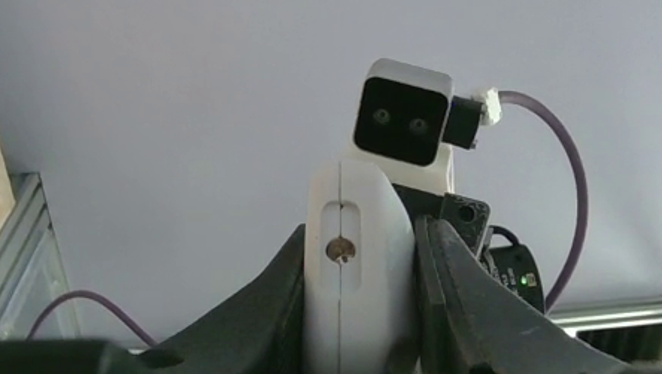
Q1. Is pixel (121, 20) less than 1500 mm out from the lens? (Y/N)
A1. Y

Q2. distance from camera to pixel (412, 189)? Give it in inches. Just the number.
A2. 11.7

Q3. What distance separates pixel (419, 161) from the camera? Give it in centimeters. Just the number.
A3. 30.1

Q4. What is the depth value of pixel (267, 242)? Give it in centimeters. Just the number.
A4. 88.2

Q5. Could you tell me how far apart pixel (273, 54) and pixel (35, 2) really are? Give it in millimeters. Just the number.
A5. 254

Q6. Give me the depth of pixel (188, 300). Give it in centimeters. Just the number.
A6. 92.3

